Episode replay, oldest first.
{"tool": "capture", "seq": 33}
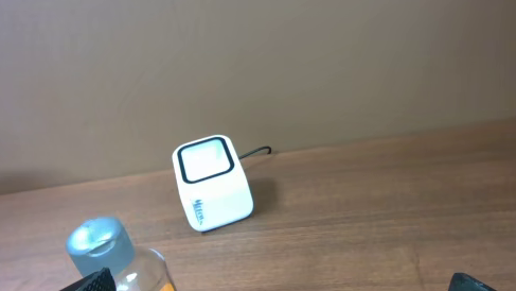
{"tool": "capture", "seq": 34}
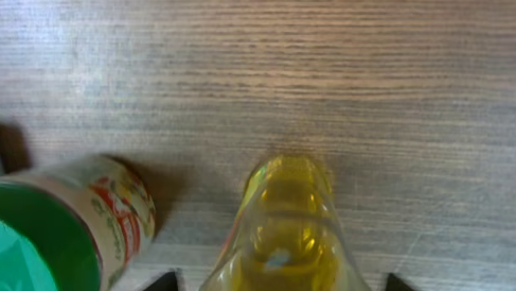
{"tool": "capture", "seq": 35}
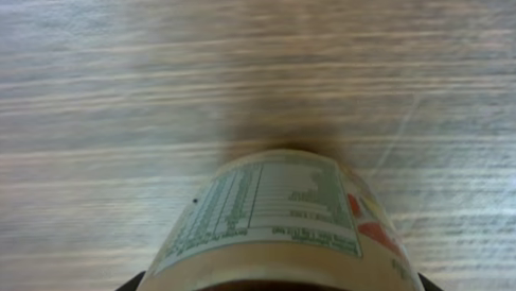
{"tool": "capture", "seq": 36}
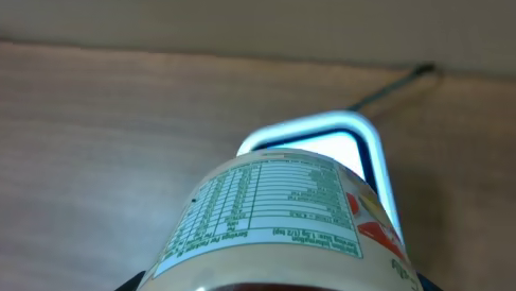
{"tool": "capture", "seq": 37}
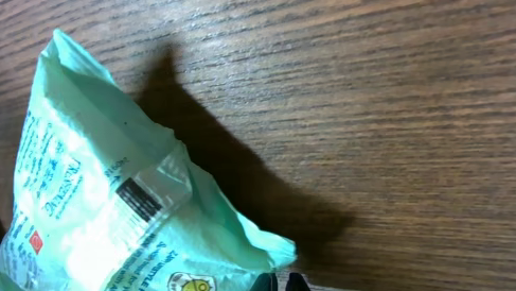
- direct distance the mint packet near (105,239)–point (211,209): 0.026 m
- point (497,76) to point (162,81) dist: 0.085 m
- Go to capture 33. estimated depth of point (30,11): 0.607 m
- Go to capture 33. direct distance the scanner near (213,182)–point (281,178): 0.138 m
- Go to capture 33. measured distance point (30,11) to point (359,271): 0.655 m
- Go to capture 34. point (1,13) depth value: 0.187 m
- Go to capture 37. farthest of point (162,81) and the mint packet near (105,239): Point (162,81)
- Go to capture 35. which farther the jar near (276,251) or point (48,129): Point (48,129)
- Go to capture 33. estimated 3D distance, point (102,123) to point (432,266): 0.613 m
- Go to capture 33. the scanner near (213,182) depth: 0.455 m
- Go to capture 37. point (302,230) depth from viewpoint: 0.096 m
